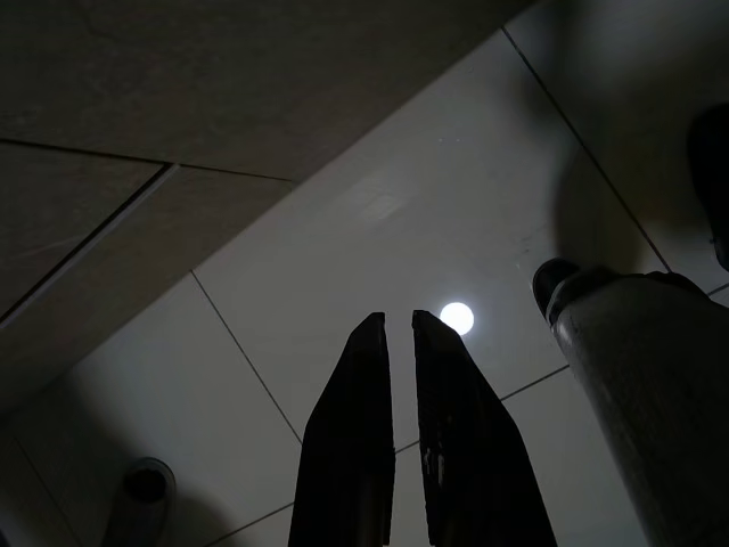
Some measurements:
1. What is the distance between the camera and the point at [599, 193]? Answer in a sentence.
The camera is separated from the point at [599, 193] by 57.1 cm.
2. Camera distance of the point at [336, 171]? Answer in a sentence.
The distance from the camera to the point at [336, 171] is 63.6 cm.
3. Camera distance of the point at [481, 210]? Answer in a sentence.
In camera coordinates, the point at [481, 210] has a depth of 60.1 cm.
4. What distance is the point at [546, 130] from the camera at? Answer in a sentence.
From where the picture was taken, the point at [546, 130] is about 57.1 cm away.
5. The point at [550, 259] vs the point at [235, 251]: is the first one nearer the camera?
yep
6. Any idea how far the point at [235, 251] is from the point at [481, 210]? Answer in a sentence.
In the real scene, the point at [235, 251] and the point at [481, 210] are separated by 36.9 cm, point to point.
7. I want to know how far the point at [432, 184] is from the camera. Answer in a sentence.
The distance from the camera to the point at [432, 184] is 60.5 cm.
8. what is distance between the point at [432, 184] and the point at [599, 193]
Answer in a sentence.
The distance separating the point at [432, 184] and the point at [599, 193] is roughly 21.3 cm.
